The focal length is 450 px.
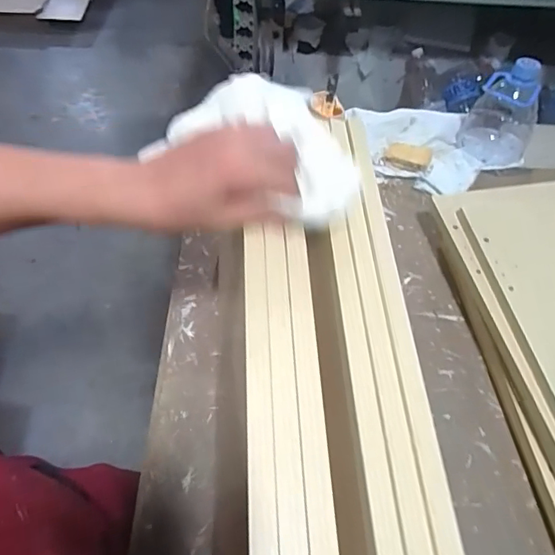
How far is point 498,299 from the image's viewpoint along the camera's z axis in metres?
0.489

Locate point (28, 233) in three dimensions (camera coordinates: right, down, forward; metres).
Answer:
(-0.878, -0.154, 1.573)

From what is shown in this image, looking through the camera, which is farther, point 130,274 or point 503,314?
point 130,274

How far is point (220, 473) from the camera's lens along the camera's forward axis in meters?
0.430

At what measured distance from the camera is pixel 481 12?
1463 millimetres

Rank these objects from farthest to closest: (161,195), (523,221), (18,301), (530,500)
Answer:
(18,301) → (523,221) → (530,500) → (161,195)

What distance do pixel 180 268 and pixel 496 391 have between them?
385 millimetres

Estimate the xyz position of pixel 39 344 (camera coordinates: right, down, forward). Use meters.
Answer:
(-0.811, 0.229, 1.515)

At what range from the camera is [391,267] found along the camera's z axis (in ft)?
1.103

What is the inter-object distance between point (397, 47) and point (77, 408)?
1.573 m

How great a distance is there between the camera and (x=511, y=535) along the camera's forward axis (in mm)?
420

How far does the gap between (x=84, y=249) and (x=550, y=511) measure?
61.11 inches

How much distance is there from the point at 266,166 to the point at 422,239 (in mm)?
363

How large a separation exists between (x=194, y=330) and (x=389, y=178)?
1.201 ft

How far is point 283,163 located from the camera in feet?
1.027

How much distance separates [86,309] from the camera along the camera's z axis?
157.6 centimetres

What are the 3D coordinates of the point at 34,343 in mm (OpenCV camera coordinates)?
(-828, 225, 1514)

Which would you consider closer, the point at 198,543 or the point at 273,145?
the point at 273,145

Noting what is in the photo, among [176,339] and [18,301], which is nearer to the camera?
[176,339]

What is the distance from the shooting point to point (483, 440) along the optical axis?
46.4 centimetres

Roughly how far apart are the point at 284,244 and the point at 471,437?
296mm

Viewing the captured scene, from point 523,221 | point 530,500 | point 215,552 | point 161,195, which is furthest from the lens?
point 523,221

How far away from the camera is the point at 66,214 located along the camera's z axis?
300mm
